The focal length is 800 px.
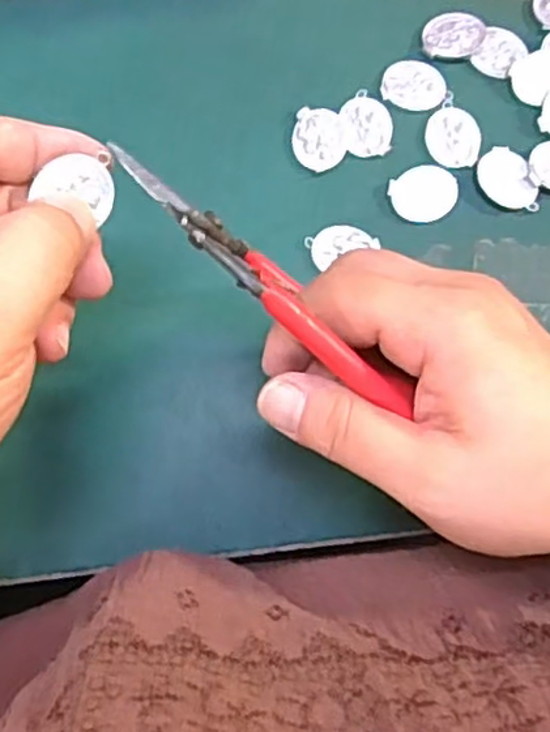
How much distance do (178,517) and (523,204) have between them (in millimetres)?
177

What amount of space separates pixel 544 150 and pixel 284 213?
0.10m

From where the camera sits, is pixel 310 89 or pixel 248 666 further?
pixel 310 89

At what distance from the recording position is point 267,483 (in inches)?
11.46

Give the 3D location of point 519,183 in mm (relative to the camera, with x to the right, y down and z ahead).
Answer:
(95, -71, 309)

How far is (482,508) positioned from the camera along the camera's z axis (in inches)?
8.29

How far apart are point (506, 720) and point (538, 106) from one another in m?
0.23

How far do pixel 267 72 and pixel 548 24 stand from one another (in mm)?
116

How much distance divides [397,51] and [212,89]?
77mm

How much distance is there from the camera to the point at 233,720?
0.19 metres

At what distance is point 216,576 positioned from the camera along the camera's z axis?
0.25m

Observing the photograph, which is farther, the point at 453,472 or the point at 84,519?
the point at 84,519

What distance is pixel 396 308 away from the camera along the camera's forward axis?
221 millimetres

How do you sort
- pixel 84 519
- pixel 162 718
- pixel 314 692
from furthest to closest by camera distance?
pixel 84 519
pixel 314 692
pixel 162 718

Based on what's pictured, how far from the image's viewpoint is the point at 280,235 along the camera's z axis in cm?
30.4

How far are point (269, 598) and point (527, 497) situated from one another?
82 mm

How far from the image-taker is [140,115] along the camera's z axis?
0.31 m

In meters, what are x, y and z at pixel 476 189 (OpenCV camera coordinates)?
(0.078, -0.069, 0.309)

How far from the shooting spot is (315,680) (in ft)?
0.69

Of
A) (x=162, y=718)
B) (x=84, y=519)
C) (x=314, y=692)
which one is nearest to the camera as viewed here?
(x=162, y=718)

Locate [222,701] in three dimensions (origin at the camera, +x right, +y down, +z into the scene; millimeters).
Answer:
(-13, 81, 199)

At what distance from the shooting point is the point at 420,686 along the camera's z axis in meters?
0.21

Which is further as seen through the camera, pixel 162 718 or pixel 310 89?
pixel 310 89
